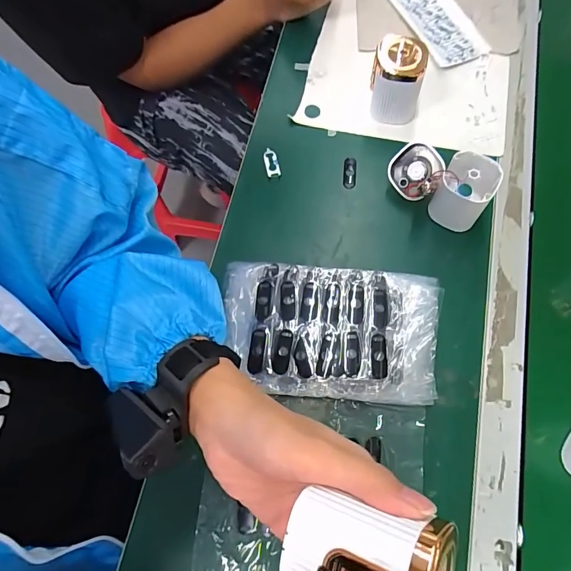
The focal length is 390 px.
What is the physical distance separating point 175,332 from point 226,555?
0.202 meters

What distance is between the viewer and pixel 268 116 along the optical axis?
1.656ft

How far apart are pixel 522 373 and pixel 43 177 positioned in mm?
439

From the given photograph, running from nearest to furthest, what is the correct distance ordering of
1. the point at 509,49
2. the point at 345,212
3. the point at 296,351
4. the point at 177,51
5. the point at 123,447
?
the point at 123,447 → the point at 296,351 → the point at 345,212 → the point at 509,49 → the point at 177,51

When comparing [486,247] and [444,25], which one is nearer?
[486,247]

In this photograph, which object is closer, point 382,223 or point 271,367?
point 271,367

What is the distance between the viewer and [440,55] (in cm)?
50.3

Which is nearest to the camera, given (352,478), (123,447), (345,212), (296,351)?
(352,478)

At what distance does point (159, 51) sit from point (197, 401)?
0.600 meters

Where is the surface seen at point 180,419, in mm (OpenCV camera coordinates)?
(-66, 89, 263)

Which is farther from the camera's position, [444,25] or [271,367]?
[444,25]

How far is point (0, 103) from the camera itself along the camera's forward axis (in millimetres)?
258

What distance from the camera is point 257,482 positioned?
242mm

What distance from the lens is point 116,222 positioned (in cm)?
33.2

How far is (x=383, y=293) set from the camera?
372mm

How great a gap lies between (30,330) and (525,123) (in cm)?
55.3

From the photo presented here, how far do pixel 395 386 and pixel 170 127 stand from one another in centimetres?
60.3

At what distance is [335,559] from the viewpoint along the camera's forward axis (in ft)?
0.560

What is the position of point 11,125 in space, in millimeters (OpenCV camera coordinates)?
(-165, -97, 268)

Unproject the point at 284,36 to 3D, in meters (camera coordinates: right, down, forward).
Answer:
(0.005, -0.326, 0.536)

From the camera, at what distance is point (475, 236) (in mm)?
409

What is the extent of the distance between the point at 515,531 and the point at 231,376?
293mm

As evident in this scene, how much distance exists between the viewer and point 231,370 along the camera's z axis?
0.270 metres
